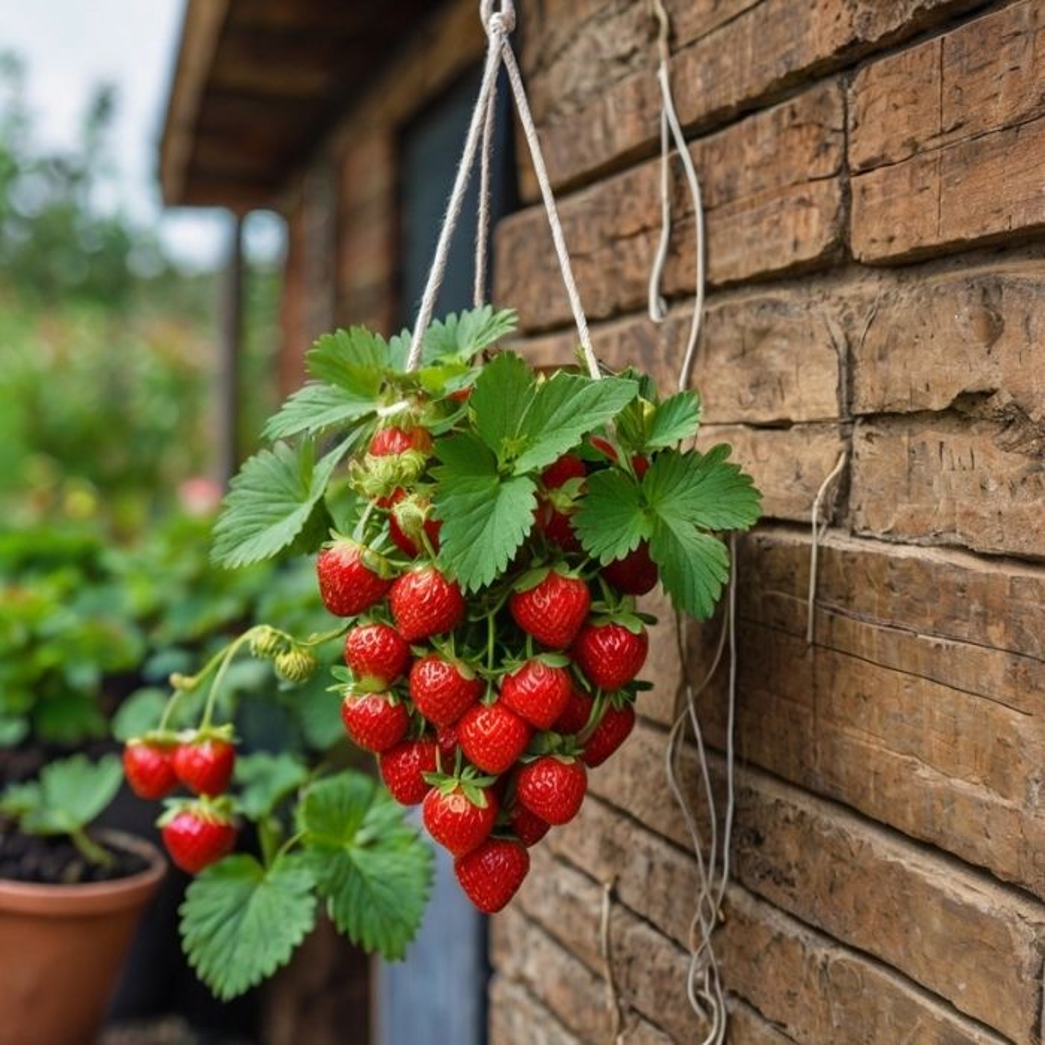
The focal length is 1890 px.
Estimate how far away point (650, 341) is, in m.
1.086
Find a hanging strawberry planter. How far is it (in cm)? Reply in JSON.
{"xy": [442, 624], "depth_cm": 84.5}
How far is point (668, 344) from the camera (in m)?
1.065
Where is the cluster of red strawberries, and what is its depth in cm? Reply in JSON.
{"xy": [487, 674], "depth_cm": 85.3}
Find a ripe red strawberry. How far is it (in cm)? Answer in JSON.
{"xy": [350, 578], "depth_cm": 86.1}
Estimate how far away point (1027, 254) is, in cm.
80.8
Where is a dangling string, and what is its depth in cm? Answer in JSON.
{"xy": [484, 202], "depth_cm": 98.8}
